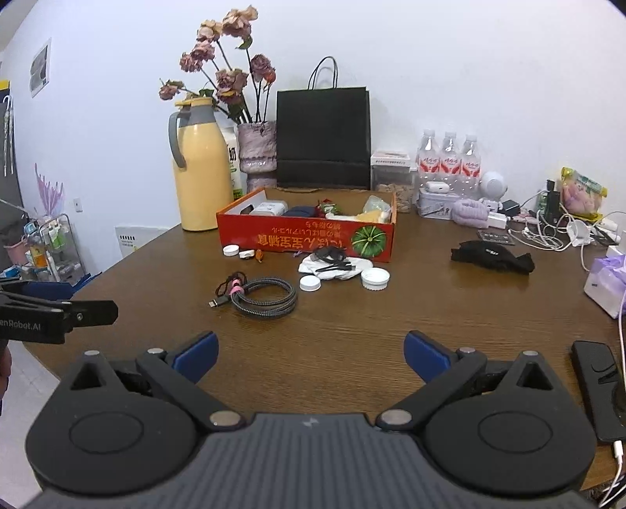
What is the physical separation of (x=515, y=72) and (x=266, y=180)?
32.02 inches

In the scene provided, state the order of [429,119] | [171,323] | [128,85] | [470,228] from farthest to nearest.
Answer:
1. [128,85]
2. [429,119]
3. [470,228]
4. [171,323]

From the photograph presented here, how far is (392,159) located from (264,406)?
0.600 m

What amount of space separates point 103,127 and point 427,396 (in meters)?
1.527

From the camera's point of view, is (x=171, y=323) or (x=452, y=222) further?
(x=452, y=222)

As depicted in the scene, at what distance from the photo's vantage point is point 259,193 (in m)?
0.695

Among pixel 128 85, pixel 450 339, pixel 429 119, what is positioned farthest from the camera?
pixel 128 85

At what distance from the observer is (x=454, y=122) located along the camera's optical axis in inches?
26.65

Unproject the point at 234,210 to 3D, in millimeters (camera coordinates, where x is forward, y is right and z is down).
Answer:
(587, -162, -108)

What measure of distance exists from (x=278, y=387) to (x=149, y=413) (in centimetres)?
23.0

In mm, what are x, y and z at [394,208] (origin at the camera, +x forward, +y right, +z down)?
(521, 151, -98)

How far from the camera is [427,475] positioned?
0.125 ft

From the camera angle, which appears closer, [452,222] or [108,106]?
[452,222]

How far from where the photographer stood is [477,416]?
51 millimetres

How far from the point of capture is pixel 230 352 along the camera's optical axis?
0.306 metres

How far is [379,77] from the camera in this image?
0.682m

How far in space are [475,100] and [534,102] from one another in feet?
0.647

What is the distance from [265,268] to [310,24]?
730mm

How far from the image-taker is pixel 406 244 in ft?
1.800

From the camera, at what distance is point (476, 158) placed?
67.6 cm

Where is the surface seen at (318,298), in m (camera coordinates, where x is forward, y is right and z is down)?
(0.397, 0.008, 0.050)

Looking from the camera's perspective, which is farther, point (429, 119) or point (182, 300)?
point (429, 119)

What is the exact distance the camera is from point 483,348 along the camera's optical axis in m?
0.288
